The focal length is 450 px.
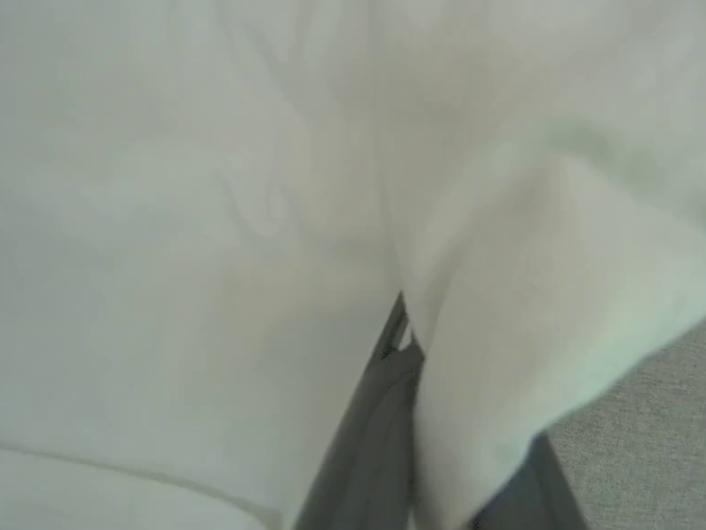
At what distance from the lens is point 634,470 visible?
0.150 m

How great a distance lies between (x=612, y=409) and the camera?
0.487 feet

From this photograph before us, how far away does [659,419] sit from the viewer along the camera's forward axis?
148 millimetres

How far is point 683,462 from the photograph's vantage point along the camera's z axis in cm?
14.8

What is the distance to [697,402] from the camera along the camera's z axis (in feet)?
0.481

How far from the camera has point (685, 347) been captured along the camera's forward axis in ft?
0.480

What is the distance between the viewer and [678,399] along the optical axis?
14.7 cm
